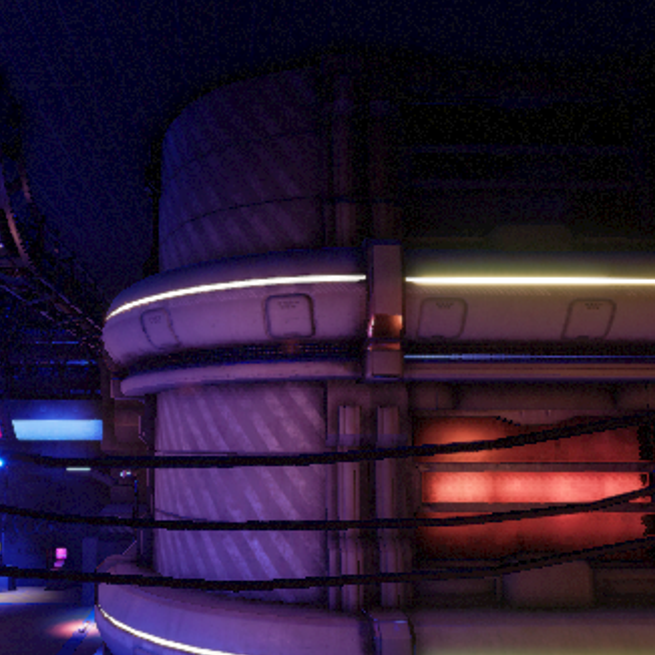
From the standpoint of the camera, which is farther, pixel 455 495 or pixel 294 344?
pixel 455 495

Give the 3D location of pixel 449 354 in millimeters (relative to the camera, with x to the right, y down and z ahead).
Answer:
(1550, 383, 8758)

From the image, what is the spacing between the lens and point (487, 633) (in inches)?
310

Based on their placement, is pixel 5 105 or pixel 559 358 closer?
pixel 559 358

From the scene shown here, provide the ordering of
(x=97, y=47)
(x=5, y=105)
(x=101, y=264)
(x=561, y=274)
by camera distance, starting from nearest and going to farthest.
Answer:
(x=561, y=274) < (x=97, y=47) < (x=5, y=105) < (x=101, y=264)

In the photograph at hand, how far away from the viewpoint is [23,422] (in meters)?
28.8

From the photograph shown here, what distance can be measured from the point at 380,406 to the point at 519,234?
3236mm

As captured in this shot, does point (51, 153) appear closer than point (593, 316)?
No

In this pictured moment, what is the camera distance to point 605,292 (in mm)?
8713

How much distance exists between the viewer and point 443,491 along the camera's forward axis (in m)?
9.22

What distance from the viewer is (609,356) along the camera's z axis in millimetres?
9080

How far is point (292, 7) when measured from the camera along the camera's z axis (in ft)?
29.3

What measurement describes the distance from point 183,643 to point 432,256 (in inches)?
235

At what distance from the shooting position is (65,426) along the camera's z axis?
96.1ft

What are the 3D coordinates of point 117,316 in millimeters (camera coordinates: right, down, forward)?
(-3332, -163, 9803)

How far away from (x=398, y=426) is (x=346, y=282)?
2068 mm

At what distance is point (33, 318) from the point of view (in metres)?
26.6

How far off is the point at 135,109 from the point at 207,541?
24.6 ft

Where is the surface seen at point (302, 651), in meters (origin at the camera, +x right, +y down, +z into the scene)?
(-0.32, 3.89, 7.50)

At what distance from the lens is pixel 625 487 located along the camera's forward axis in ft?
31.6

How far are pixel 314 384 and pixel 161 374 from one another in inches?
89.4

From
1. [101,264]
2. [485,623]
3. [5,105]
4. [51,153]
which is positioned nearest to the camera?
[485,623]

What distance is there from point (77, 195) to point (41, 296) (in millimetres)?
2650
